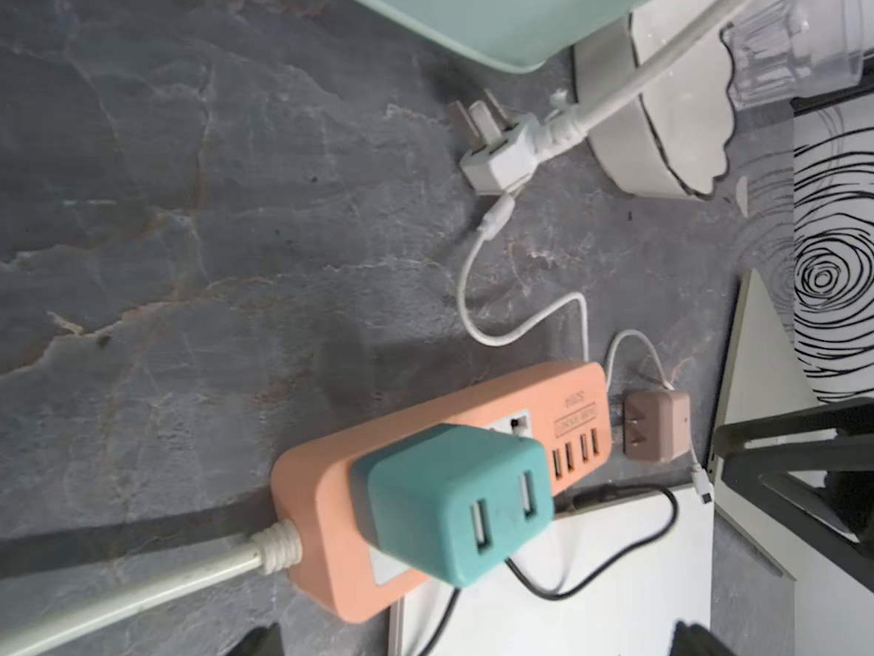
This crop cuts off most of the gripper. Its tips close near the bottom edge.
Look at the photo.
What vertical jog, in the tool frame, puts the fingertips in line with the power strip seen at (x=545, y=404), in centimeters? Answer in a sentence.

The gripper's vertical error to the power strip seen at (x=545, y=404), expressed in its own frame, is 2.2 cm down.

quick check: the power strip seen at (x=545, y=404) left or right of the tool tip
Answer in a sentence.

The lateral correction needed for the power strip seen at (x=545, y=404) is to the right.

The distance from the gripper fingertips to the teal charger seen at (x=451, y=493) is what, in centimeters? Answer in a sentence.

The teal charger seen at (x=451, y=493) lies roughly 3.3 cm from the fingertips.

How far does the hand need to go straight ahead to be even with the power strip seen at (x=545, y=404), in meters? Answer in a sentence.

The fingertips would come level with the power strip seen at (x=545, y=404) after a forward move of 0.123 m.

